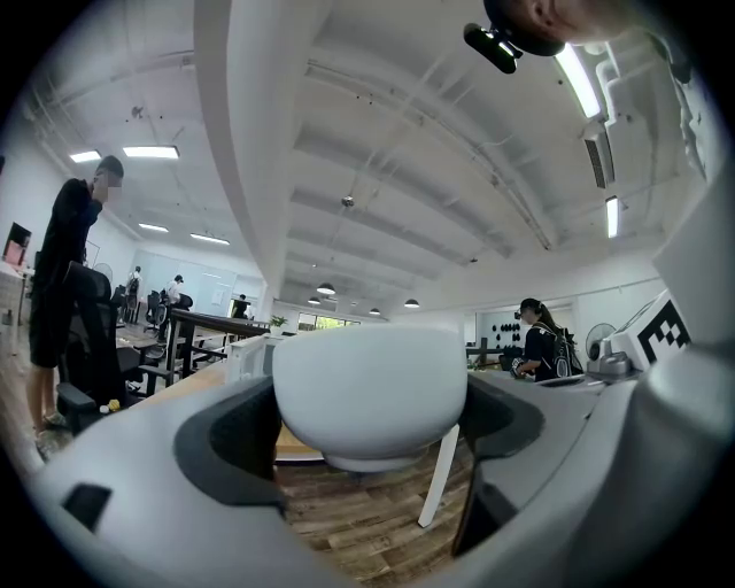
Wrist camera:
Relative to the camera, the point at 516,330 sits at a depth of 5.38 meters.
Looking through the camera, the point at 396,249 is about 5.21 meters away.
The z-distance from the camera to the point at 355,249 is 5.28 meters.
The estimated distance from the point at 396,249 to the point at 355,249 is 1.28 meters.
